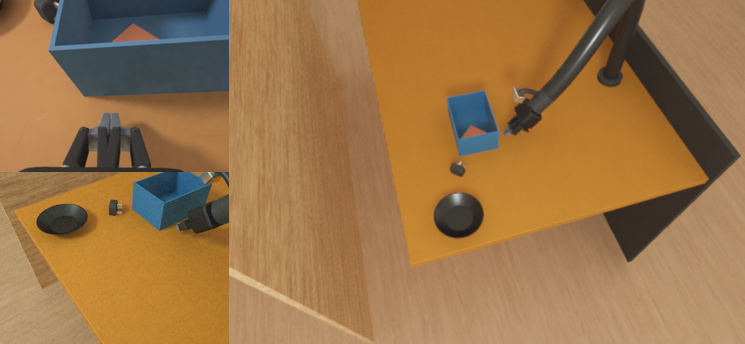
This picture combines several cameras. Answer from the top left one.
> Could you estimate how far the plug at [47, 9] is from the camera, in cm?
around 21.6cm
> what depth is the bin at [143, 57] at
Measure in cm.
around 10.7cm
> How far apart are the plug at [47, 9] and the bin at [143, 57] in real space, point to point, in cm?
around 18.7cm
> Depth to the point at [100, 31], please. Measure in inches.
around 8.6in
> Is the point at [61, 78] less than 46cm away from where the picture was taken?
yep
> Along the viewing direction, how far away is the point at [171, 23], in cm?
around 21.4cm
